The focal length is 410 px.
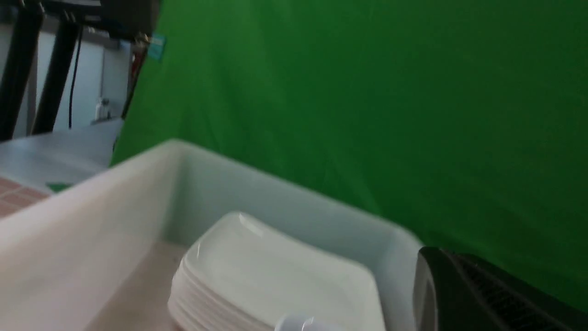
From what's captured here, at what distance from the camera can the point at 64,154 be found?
2.911 feet

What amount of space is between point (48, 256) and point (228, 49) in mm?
430

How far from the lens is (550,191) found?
686 mm

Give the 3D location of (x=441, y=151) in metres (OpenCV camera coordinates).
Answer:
(0.237, -0.032, 0.674)

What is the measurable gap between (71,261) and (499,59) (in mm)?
643

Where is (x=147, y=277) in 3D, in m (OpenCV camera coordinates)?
(-0.191, 0.137, 0.536)

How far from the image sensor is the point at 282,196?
64.7cm

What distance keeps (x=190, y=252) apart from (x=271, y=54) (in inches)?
13.14

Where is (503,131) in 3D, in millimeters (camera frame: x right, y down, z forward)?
(335, -63, 671)

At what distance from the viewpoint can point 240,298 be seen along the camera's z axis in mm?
447

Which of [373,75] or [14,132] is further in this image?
[14,132]

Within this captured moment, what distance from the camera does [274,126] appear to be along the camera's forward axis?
0.66 meters

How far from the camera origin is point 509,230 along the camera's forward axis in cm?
69.6

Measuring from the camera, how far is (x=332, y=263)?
0.61m

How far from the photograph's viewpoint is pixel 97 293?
0.43 metres

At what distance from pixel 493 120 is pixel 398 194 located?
190 millimetres

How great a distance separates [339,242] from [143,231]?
292 millimetres

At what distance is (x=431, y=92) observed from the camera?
0.66 meters

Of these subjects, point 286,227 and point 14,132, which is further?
point 14,132

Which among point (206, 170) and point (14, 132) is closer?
point (206, 170)

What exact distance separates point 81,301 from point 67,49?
0.81m
